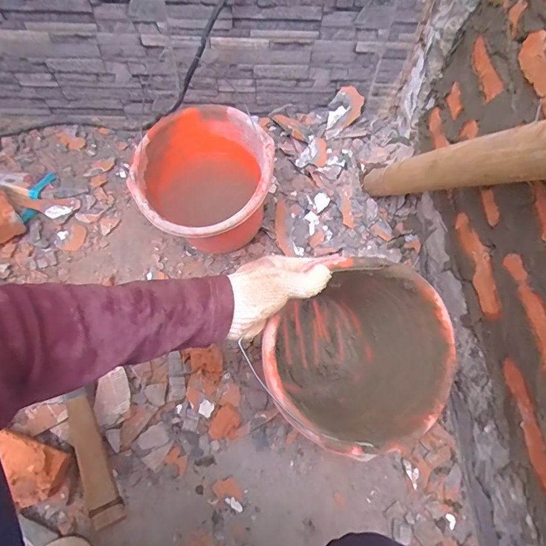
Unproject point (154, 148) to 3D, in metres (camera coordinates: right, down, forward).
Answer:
(-0.208, -0.217, 0.720)

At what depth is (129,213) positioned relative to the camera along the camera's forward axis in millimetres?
806

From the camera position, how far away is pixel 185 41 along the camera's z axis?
777 millimetres

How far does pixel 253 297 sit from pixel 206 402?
304mm

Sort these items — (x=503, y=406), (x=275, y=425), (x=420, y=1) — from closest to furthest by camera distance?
(x=503, y=406) → (x=275, y=425) → (x=420, y=1)

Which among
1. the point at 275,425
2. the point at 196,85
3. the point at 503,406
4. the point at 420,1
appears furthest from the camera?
the point at 196,85

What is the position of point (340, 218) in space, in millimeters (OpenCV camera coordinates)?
(133, -108, 816)

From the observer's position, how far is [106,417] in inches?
24.17

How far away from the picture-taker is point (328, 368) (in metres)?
0.621

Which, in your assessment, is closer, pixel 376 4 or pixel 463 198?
pixel 463 198

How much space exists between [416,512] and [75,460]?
493mm

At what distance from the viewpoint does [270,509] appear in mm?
583

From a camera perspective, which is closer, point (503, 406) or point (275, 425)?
point (503, 406)

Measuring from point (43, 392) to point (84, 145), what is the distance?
2.298ft

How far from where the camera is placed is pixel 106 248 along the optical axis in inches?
30.41

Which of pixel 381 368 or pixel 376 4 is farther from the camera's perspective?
pixel 376 4

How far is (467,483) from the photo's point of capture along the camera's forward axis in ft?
1.980

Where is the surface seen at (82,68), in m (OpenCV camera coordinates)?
(-0.381, -0.409, 0.826)

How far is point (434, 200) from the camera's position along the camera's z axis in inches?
29.31

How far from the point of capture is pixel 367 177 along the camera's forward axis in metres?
0.839

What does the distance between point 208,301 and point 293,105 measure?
65.6 centimetres

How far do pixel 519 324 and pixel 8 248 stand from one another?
855 mm

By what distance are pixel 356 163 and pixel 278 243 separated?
243mm
